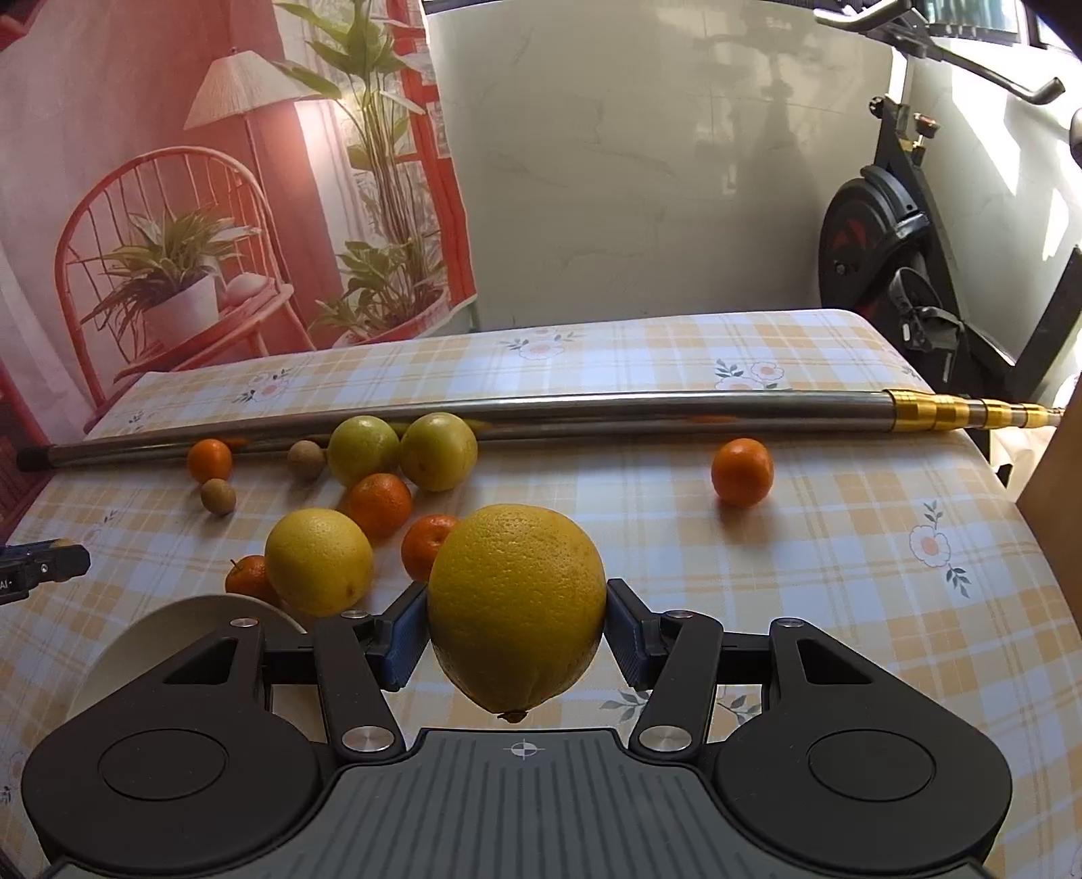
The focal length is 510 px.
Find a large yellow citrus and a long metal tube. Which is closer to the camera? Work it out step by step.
Large yellow citrus: pixel (516, 584), depth ≈ 11.2 cm
Long metal tube: pixel (651, 413), depth ≈ 30.1 cm
Compare the depths: 11.2 < 30.1
Closer to the camera: large yellow citrus
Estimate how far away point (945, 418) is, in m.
0.261
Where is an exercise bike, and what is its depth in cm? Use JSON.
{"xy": [884, 251], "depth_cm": 72.7}
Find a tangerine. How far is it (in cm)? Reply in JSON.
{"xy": [742, 471], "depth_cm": 24.8}
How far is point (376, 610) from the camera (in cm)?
25.1
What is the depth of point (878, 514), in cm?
23.9
